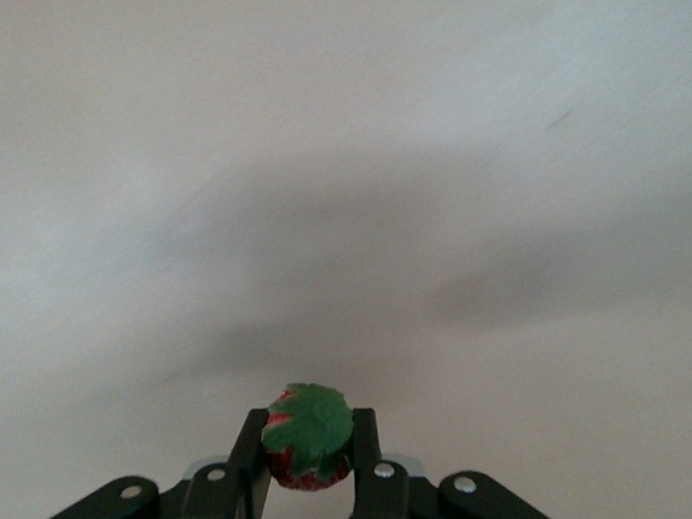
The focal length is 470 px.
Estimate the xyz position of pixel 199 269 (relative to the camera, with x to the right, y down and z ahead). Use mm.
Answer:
(-79, 6, 252)

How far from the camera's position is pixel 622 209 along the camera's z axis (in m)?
0.213

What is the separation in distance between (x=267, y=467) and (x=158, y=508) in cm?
4.2

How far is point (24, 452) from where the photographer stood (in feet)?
0.994

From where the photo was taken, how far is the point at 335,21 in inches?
8.35

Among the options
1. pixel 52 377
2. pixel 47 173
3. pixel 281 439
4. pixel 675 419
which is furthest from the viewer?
pixel 52 377

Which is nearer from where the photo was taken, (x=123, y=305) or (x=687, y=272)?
(x=687, y=272)

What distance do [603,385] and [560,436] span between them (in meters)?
0.035

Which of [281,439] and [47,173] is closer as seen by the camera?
[281,439]

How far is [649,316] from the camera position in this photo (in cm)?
22.2

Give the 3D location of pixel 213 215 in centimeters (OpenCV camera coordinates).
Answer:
(-7.0, -2.3, 24.4)

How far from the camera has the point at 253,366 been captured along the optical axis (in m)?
0.262

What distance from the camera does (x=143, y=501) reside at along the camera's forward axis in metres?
0.104

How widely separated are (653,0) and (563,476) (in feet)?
0.755

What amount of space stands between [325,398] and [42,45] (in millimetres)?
231

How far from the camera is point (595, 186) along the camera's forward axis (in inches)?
8.39

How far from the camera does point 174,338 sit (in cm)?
26.5
